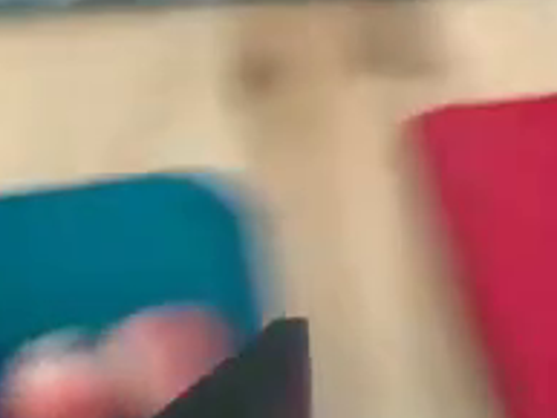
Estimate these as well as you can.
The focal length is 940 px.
sensor-to-pixel column 73, row 125 distance - 12.1 inches
farther target (pixel column 466, row 338, pixel column 134, row 79) - pixel column 134, row 79
range to pixel column 21, row 298 - 9.8 inches
proximity winner pixel column 18, row 157 vs pixel column 264, row 413 - pixel column 264, row 413
pixel column 402, row 105 depth from viewpoint - 12.4 inches
d(pixel column 402, row 105, pixel column 134, row 79) - 3.5 inches
